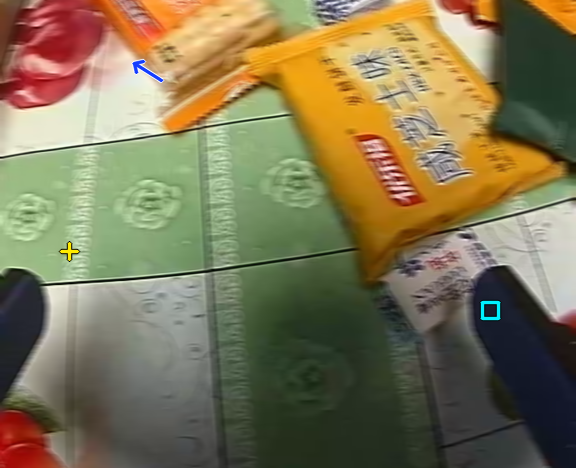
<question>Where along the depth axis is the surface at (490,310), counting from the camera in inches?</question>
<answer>4.1 inches</answer>
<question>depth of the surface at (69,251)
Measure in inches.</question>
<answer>6.5 inches</answer>
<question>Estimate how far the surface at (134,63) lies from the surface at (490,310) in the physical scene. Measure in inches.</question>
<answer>6.9 inches</answer>
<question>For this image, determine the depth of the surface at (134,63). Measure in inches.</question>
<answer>8.0 inches</answer>
